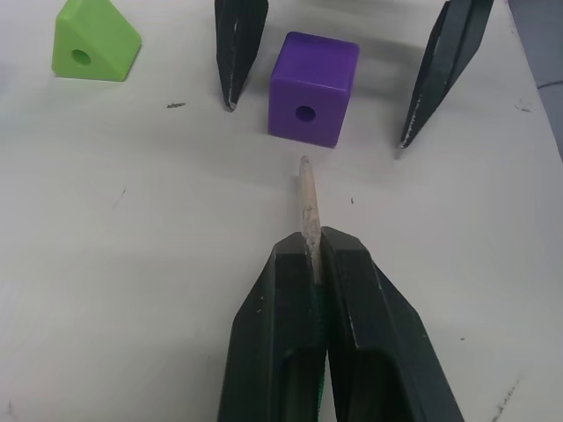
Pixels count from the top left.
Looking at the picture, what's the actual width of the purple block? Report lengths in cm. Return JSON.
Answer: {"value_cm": 2.7}
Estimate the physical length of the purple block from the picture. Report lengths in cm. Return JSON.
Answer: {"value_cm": 3.8}
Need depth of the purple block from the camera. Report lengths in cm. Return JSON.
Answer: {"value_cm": 11.3}
